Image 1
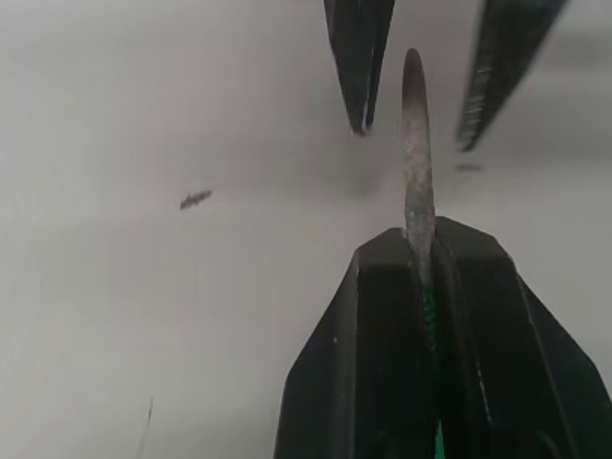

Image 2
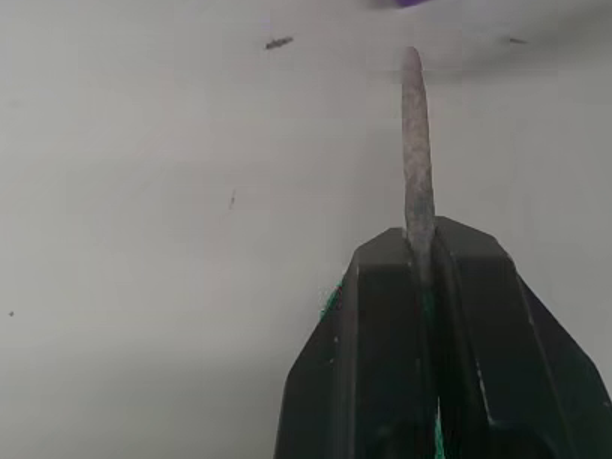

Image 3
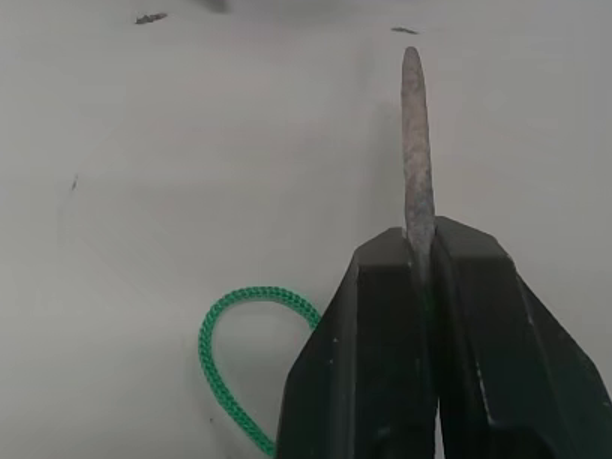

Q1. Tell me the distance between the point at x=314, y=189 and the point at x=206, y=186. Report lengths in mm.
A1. About 23 millimetres

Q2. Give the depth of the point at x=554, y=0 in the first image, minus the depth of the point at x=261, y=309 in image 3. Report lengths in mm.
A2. -25 millimetres

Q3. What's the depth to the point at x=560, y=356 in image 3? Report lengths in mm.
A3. About 63 millimetres

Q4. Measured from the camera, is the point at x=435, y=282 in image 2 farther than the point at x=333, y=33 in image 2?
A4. No

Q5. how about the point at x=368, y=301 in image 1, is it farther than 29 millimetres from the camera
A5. Yes

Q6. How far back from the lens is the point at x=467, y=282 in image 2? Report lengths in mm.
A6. About 72 millimetres

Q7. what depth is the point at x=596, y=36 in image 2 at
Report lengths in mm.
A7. About 144 millimetres

